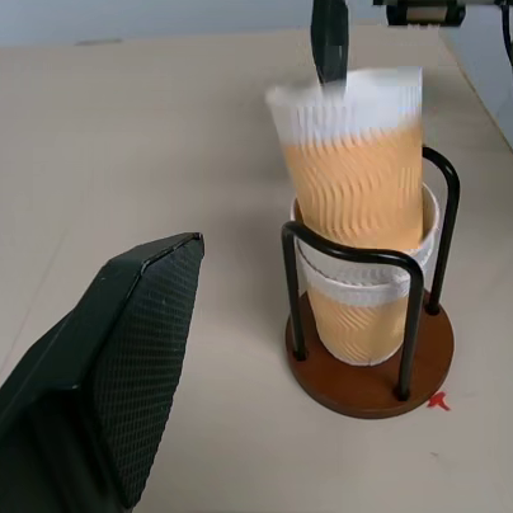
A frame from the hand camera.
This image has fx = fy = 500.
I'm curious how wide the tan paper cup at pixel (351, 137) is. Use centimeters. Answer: 6.2 cm
